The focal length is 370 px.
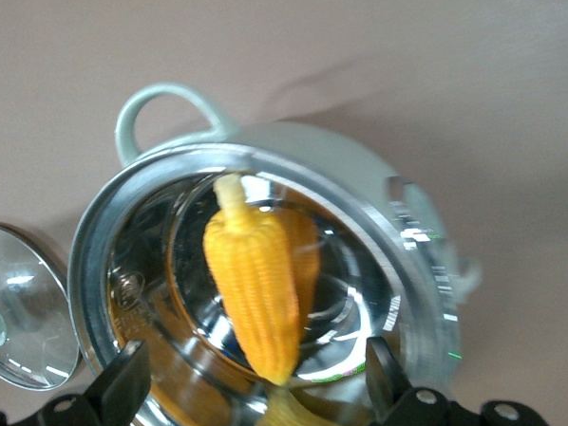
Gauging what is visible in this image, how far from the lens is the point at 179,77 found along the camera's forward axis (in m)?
0.319

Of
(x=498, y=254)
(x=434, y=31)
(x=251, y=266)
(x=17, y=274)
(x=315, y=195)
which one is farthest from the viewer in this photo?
(x=17, y=274)

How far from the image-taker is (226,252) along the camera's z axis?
0.734 feet

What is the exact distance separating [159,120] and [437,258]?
0.267m

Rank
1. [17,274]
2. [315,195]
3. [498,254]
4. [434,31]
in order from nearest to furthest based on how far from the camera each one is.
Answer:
1. [315,195]
2. [434,31]
3. [498,254]
4. [17,274]

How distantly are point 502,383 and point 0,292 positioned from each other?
0.542 metres

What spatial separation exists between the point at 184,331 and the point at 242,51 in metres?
0.236

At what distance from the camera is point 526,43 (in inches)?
9.50

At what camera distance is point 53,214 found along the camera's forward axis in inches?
15.87

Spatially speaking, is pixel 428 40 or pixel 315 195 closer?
pixel 315 195

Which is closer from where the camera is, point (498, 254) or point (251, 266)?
point (251, 266)

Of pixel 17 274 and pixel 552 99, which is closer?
pixel 552 99

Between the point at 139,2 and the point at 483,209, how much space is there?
13.01 inches

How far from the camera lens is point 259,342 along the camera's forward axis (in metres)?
0.255

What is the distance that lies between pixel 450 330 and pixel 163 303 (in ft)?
0.699

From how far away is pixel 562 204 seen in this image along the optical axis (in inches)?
10.30

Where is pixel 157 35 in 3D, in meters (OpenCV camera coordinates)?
(-0.110, -0.154, 0.314)

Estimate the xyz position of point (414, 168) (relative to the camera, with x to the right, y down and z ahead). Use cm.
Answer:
(10.1, -3.5, 28.3)

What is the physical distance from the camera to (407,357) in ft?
0.645

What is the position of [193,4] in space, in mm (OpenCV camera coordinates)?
(-75, -172, 298)

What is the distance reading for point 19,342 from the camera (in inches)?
17.76

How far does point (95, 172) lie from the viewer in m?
0.372

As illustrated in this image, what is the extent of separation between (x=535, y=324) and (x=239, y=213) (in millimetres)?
253
